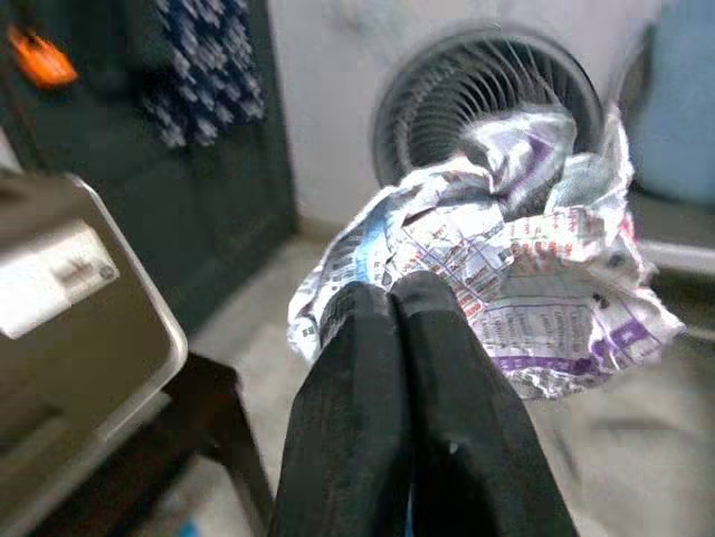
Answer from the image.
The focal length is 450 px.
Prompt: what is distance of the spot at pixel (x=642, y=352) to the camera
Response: About 12.4 centimeters.

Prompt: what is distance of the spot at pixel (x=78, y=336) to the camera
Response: About 40.8 centimeters.

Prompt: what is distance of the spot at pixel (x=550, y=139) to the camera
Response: About 14.2 centimeters.

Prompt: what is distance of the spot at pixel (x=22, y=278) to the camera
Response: About 37.2 centimeters.

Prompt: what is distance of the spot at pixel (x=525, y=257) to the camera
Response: About 12.7 centimeters.

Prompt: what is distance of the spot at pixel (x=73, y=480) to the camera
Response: About 45.4 centimeters.

